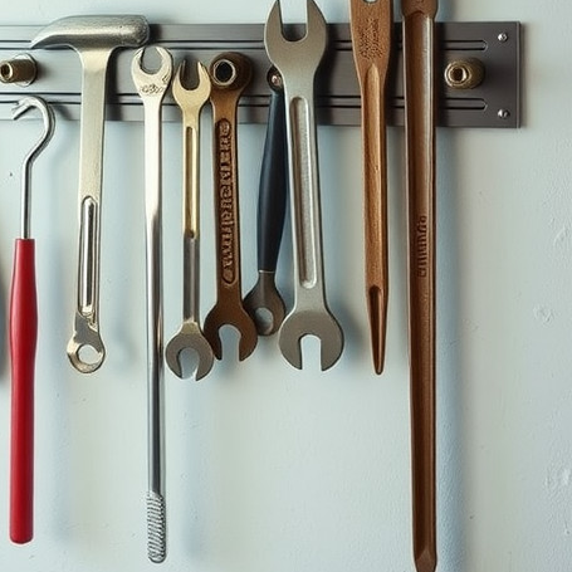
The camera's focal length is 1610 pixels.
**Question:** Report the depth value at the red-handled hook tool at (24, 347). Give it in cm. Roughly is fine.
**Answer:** 95

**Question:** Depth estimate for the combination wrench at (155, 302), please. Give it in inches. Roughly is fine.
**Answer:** 37

